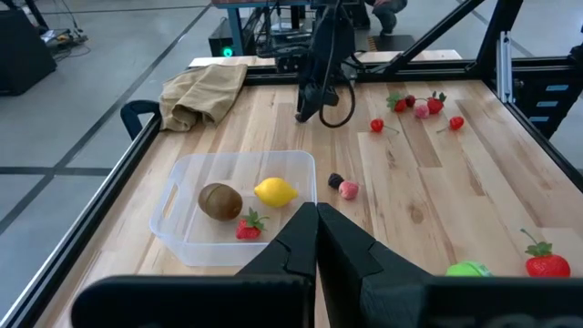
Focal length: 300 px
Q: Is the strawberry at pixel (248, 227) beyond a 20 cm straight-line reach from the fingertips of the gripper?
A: Yep
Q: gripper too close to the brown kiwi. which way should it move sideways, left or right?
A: Right
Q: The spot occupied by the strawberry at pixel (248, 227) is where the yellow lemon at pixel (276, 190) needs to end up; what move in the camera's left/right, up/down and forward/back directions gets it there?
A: Left: 3.9 cm; down: 5.0 cm; back: 1.2 cm
